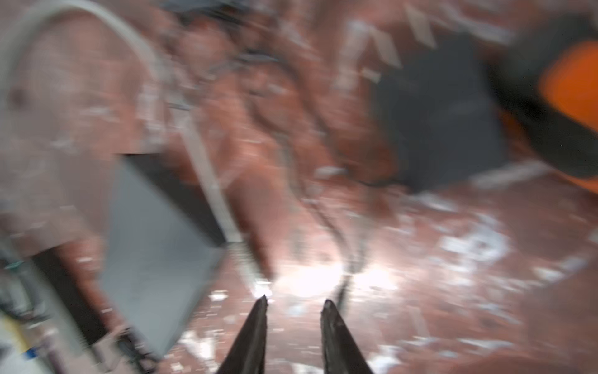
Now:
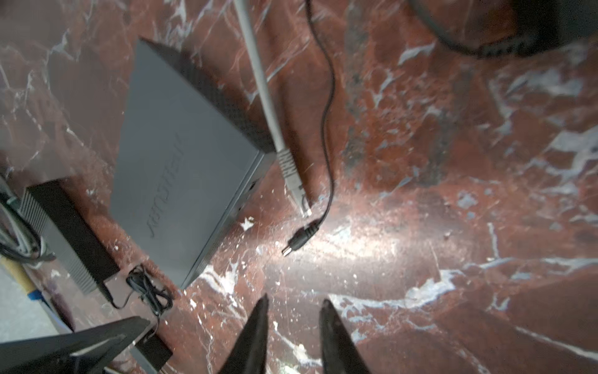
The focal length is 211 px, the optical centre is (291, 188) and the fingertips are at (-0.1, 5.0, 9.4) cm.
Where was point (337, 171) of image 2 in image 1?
[285, 256]
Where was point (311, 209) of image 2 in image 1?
[268, 287]
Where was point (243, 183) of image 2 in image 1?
[203, 271]
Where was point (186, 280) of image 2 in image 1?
[166, 344]
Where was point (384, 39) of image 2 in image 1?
[307, 160]
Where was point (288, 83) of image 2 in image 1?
[240, 184]
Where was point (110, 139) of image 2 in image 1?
[101, 216]
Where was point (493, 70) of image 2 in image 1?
[390, 189]
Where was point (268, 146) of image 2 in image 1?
[223, 238]
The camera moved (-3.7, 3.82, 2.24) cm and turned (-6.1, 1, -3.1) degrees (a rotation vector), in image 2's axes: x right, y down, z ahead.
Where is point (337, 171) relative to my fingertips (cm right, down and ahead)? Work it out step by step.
Same point in image 1: (285, 256)
Lens distortion: small, but non-square pixels can throw off triangulation
Depth by eye: about 13.0 cm
Right of the camera = (x - centre x) * depth / focal length = (337 - 291) * 13.0 / 211 = 2.8 cm
Down from the camera = (y - centre y) * depth / focal length = (171 - 188) * 13.0 / 211 = -1.0 cm
Offset = (right, down, depth) - fingertips = (2.8, -1.0, 13.0) - (-0.1, 5.0, 9.4) = (2.9, -6.0, 3.6) cm
Is that point where the fingertips would close? no
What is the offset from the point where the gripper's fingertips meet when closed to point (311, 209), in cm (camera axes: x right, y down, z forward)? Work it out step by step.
Same point in image 1: (268, 287)
Lens distortion: small, but non-square pixels can throw off triangulation
Depth by eye: about 14.5 cm
Right of the camera = (x - centre x) * depth / focal length = (311 - 291) * 14.5 / 211 = 1.4 cm
Down from the camera = (y - centre y) * depth / focal length = (209 - 188) * 14.5 / 211 = 1.4 cm
Offset = (right, down, depth) - fingertips = (1.4, 1.4, 14.5) - (-0.1, 5.0, 9.4) = (1.5, -3.6, 5.1) cm
Is that point where the fingertips would close? no
